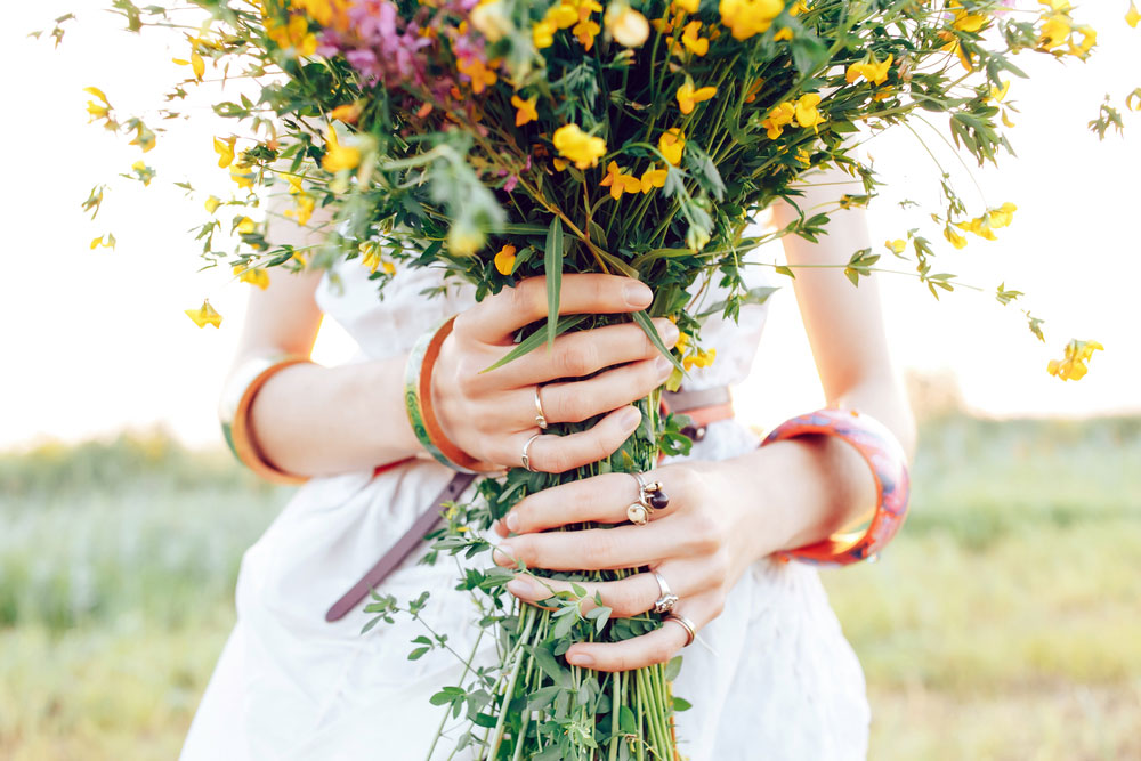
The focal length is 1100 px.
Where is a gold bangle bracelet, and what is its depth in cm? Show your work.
Pixel: (241, 413)
Edges: (250, 358), (255, 472)
Size in pixels = √((255 - 250)² + (472 - 358)²) = 114 px
Real size ≈ 6.5 cm
Depth = focal length · real size / size in pixels = 1100 · 6.5 / 114 = 62.7 cm
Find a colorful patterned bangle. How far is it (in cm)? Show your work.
Pixel: (882, 476)
Edges: (849, 410), (863, 559)
Size in pixels = √((863 - 849)² + (559 - 410)²) = 150 px
Real size ≈ 7.8 cm
Depth = focal length · real size / size in pixels = 1100 · 7.8 / 150 = 57.2 cm
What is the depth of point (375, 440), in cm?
58.6
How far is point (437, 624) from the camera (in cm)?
55.6
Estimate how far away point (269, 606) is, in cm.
57.3
